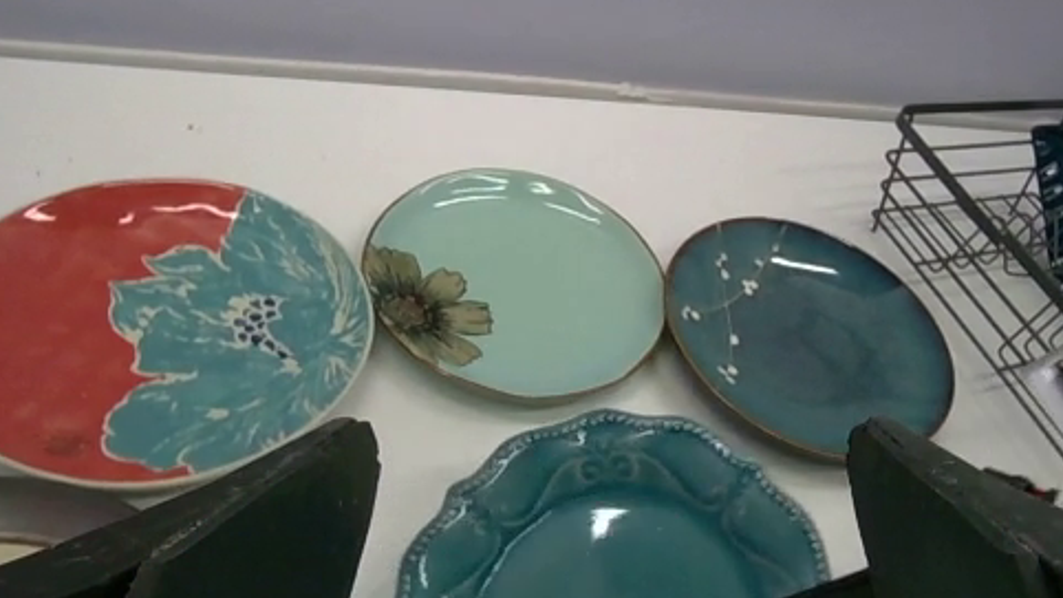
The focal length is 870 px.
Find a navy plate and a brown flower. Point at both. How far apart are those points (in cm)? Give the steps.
Navy plate: pixel (799, 329), depth ≈ 61.5 cm
Brown flower: pixel (426, 312), depth ≈ 52.9 cm
Difference across the image ≈ 24.4 cm
Depth difference = 61.5 - 52.9 = 8.6 cm
Straight-line distance = √(difference across the image² + depth difference²) = √(24.4² + 8.6²) = 25.9 cm
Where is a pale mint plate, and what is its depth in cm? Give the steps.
Position in the image: (503, 274)
Opposite edges: (372, 235), (661, 331)
Apparent span = √((661 - 372)² + (331 - 235)²) = 305 px
True span ≈ 19.3 cm
Depth = focal length × true span / apparent span = 870 × 19.3 / 305 = 55.1 cm
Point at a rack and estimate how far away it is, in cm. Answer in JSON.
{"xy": [1015, 296], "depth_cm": 72.8}
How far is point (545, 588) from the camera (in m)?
0.398
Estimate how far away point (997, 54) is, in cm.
87.3
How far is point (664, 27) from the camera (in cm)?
74.3
